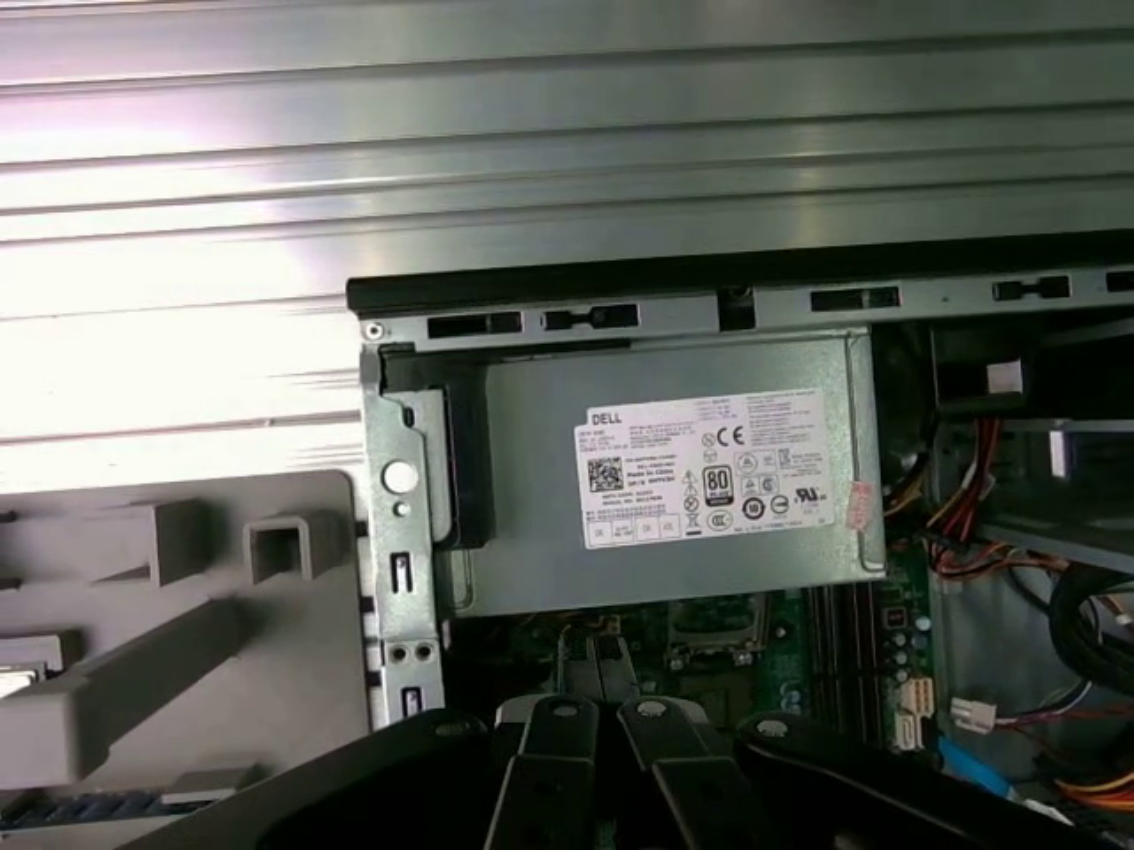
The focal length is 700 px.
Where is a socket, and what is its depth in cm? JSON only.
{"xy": [709, 624], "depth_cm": 35.5}
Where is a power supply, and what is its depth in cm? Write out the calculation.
Pixel: (674, 480)
Edge pixels: (493, 483), (874, 452)
Apparent span = √((874 − 493)² + (483 − 452)²) = 382 px
Physical span ≈ 11.8 cm
Distance = focal length × physical span ÷ apparent span = 700 × 11.8 ÷ 382 = 21.6 cm
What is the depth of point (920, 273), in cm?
20.6
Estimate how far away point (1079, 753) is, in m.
0.384
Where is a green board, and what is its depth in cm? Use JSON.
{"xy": [798, 654], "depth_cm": 35.9}
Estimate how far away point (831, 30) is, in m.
0.370
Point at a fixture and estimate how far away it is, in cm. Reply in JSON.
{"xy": [179, 620], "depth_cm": 31.6}
